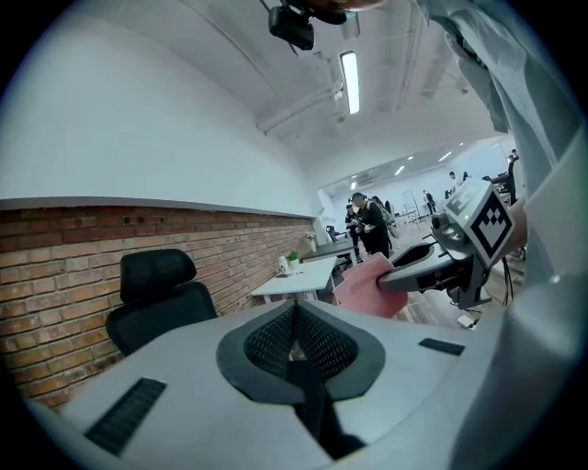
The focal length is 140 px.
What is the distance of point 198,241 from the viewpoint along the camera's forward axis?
885 mm

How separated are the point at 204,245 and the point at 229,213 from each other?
453 millimetres

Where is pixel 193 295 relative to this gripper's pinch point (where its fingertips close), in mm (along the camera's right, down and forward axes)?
(-589, 329, 543)

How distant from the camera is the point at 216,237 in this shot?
41.19 inches

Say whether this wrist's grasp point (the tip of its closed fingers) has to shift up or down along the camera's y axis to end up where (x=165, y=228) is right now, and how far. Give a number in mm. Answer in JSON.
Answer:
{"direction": "up", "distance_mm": 64}

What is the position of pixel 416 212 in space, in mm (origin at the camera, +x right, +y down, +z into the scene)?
(3706, -523, 3281)

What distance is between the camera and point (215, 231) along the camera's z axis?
105.4 cm

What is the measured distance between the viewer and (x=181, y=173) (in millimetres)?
717

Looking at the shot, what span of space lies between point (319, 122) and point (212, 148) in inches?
97.42

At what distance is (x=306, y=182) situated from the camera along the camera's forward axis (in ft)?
10.871

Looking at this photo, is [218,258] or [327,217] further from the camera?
[327,217]

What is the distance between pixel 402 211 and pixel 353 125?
314.3 centimetres

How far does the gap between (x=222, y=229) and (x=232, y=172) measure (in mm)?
553

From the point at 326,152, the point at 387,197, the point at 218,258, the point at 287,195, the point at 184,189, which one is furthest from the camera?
the point at 387,197

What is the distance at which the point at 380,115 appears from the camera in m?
2.313

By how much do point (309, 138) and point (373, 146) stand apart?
1520mm

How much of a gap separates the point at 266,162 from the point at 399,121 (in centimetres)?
329.0

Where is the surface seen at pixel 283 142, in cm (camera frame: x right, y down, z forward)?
(-21.8, -198.1, 280.1)

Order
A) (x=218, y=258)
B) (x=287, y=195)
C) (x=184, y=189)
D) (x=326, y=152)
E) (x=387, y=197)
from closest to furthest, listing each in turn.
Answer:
(x=184, y=189), (x=218, y=258), (x=287, y=195), (x=326, y=152), (x=387, y=197)

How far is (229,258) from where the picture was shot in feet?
3.589

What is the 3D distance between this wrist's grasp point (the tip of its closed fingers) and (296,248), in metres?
2.285

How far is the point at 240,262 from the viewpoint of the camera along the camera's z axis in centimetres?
118.8

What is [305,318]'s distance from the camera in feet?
0.292

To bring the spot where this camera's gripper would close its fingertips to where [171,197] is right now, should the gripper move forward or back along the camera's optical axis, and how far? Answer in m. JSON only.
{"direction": "forward", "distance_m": 0.523}

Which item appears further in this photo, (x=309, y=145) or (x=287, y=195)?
(x=309, y=145)

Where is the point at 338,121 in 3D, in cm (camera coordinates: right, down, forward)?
(101.5, -242.4, 251.1)

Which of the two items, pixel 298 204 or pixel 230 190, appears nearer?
pixel 230 190
